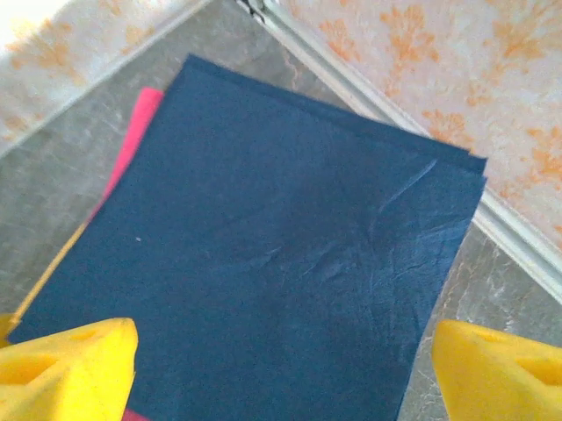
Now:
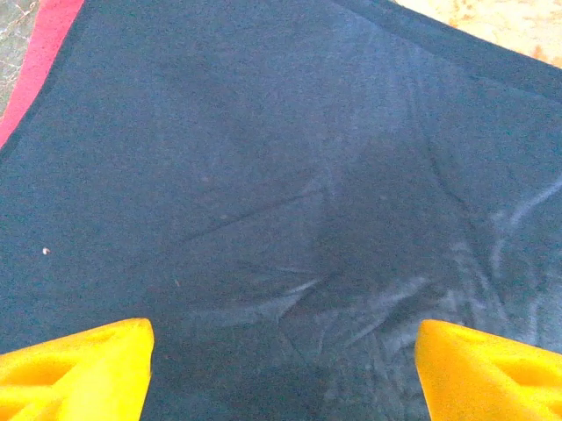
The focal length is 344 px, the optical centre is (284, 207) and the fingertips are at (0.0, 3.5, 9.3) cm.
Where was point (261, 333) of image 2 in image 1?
[251, 276]
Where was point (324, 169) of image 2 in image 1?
[283, 189]
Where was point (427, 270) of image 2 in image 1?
[336, 237]
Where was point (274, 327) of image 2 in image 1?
[258, 271]
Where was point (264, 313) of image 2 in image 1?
[252, 265]
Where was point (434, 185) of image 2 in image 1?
[340, 194]
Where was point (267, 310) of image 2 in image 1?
[254, 263]
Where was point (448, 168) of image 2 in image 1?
[347, 185]
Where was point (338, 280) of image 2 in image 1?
[291, 245]
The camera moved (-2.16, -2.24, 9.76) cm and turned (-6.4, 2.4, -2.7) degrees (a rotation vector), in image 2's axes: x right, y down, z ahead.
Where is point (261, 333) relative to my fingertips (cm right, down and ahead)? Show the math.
Same point in image 1: (251, 276)
Lens distortion: small
Corrected for the turn = (251, 276) rotated by (6.4, -2.4, 2.7) degrees = (235, 235)
Shift in y = 235 - 333 = -98 px
Pixels from centre = 235 - 207 = 28 px
Depth = (focal length * move down - pixels from centre * move ahead) / shift = (344 * (-2.24) - 28 * 9.76) / (-98) = (-770.56 - 273.28) / (-98) = -1043.84 / (-98) = 10.7 cm
Right of the camera = (x - centre x) * depth / focal length = (261 - 284) * 10.7 / 344 = -0.7 cm
Down from the camera = (y - centre y) * depth / focal length = (333 - 207) * 10.7 / 344 = 3.9 cm
From the fingertips = (right, down, depth) - fingertips = (-0.7, 3.9, 10.7) - (0.0, 3.5, 9.3) = (-0.7, 0.4, 1.4) cm
Would the fingertips close on that exact spot? maybe
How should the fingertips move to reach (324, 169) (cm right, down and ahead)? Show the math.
Same point in image 1: (283, 189)
Lens distortion: small
Corrected for the turn = (283, 189) rotated by (6.4, -2.4, 2.7) degrees = (270, 150)
Shift in x = 270 - 324 = -54 px
Pixels from centre = 270 - 284 = -14 px
Depth = (focal length * move right - pixels from centre * move ahead) / shift = (344 * (-2.16) - (-14) * 9.76) / (-54) = (-743.04 - (-136.64)) / (-54) = -606.4 / (-54) = 11.2 cm
Right of the camera = (x - centre x) * depth / focal length = (324 - 284) * 11.2 / 344 = 1.3 cm
Down from the camera = (y - centre y) * depth / focal length = (169 - 207) * 11.2 / 344 = -1.2 cm
From the fingertips = (right, down, depth) - fingertips = (1.3, -1.2, 11.2) - (0.0, 3.5, 9.3) = (1.3, -4.7, 1.9) cm
Would the fingertips close on that exact spot? no
